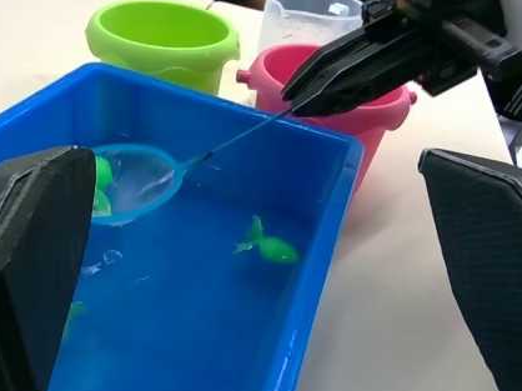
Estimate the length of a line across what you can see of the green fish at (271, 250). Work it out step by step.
Actual size ≈ 3.1 cm
Edges: (249, 236), (292, 263)
Size in pixels = √((292 - 249)² + (263 - 236)²) = 51 px
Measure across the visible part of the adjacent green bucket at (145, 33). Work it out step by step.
Actual size ≈ 10.9 cm
Edges: (92, 17), (232, 59)
Size in pixels = √((232 - 92)² + (59 - 17)²) = 146 px
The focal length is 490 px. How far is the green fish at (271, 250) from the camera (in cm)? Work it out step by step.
Distance = focal length × actual size / size in pixels = 490 × 3.1 / 51 = 29.8 cm
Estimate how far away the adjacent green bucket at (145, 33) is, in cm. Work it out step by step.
Distance = focal length × actual size / size in pixels = 490 × 10.9 / 146 = 36.6 cm
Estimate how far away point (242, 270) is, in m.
0.27
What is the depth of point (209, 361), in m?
0.23
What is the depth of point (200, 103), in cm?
30.2
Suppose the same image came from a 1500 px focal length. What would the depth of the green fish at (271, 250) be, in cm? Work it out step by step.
Distance = focal length × actual size / size in pixels = 1500 × 3.1 / 51 = 91.2 cm
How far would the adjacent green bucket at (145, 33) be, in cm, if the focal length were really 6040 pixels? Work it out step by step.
Distance = focal length × actual size / size in pixels = 6040 × 10.9 / 146 = 450.9 cm
